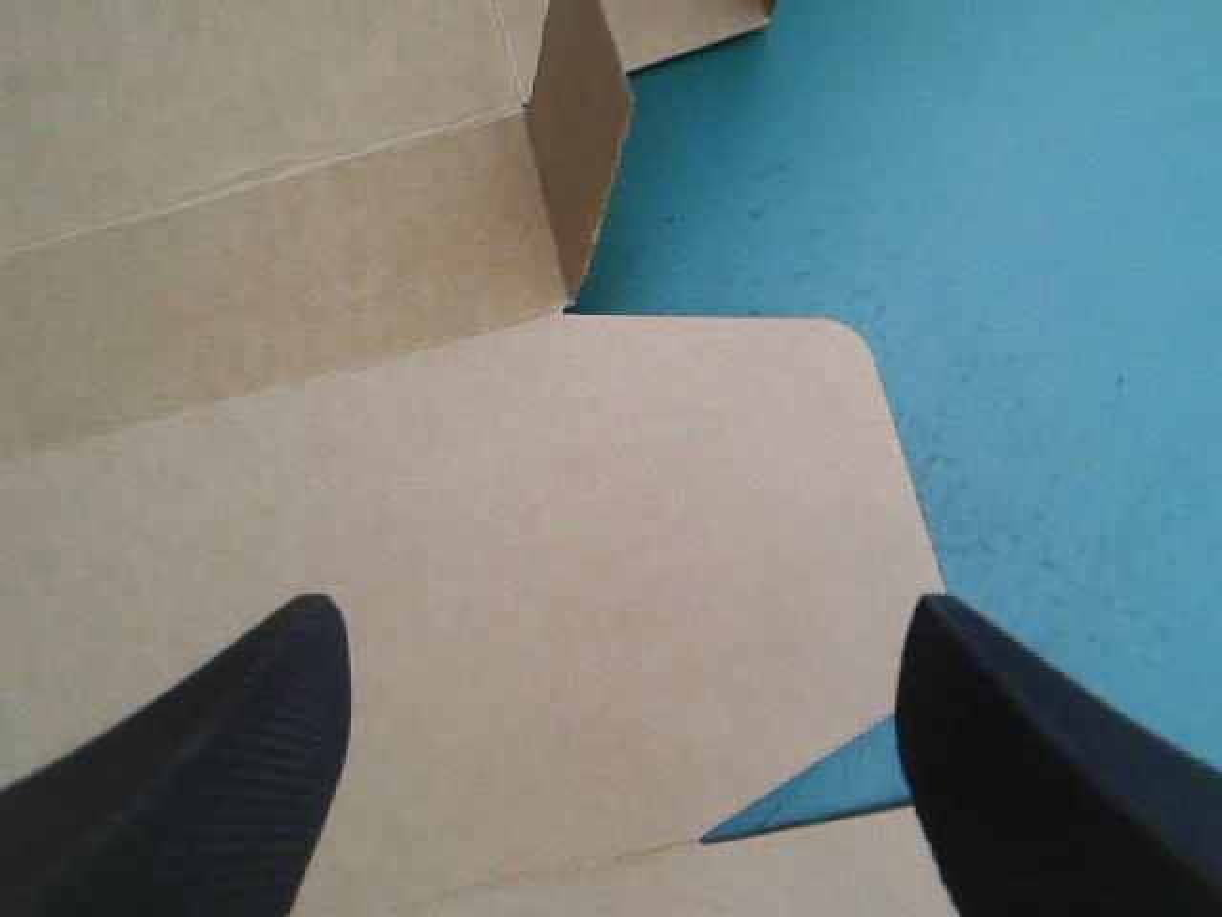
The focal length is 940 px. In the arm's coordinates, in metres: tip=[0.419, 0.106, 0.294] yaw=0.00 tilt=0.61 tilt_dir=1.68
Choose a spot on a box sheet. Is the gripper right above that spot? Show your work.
Box sheet: at (478, 533)
Where the gripper would land: (655, 654)
Gap right in the image ≈ -0.065 m
Gap up in the image ≈ 0.041 m
Image right, in the arm's axes = (cos(yaw), sin(yaw)) = (cos(0.00), sin(0.00)) = (1.000, 0.000)
Image up, in the arm's axes = (-sin(yaw), cos(yaw)) = (0.000, 1.000)
Move = gap right * image right + gap up * image up = -0.065 * (1.000, 0.000) + 0.041 * (0.000, 1.000) = (-0.065, 0.041) m
New position = tip + move = (0.419, 0.106) + (-0.065, 0.041) = (0.354, 0.147) m
Distance to move = sqrt((-0.065)^2 + 0.041^2) = 0.077 m
Lined up (within 0.02 m)? 0.077 >= 0.02, so no
